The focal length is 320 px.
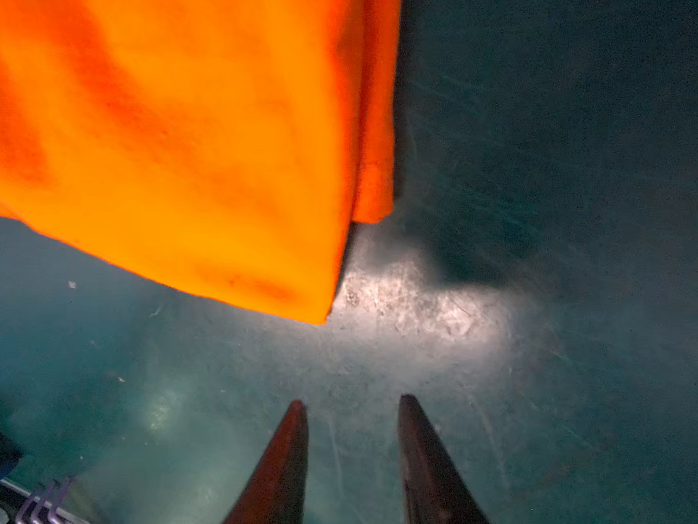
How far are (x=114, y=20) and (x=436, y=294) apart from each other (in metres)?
0.13

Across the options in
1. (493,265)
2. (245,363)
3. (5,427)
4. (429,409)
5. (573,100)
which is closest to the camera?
(573,100)

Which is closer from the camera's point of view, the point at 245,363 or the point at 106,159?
the point at 106,159

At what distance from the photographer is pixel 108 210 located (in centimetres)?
12.3

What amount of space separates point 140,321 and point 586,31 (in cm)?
21.2

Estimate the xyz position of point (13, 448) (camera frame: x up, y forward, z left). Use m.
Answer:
(-0.157, 0.300, 0.303)

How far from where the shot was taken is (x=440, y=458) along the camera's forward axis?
0.242 feet

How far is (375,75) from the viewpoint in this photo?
8.8cm

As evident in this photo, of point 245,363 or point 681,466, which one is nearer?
point 681,466

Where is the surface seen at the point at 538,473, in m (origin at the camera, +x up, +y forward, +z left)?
(-0.078, 0.136, -0.076)

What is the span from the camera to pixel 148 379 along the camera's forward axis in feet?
0.63

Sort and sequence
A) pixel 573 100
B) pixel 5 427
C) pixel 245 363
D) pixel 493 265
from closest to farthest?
1. pixel 573 100
2. pixel 493 265
3. pixel 245 363
4. pixel 5 427

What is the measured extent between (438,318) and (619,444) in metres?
0.07

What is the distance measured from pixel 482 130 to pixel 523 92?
1.3 centimetres

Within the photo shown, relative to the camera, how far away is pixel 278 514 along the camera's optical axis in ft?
0.21

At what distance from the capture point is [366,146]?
0.318 ft

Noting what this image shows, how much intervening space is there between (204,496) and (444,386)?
0.19 meters

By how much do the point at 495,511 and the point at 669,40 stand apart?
17.1 cm

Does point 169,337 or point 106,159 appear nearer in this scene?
point 106,159

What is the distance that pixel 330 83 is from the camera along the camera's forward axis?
8.5 cm

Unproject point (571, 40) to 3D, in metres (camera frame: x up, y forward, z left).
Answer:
(0.052, 0.078, -0.056)

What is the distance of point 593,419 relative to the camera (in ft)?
0.39

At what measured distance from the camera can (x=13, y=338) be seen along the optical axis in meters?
0.22
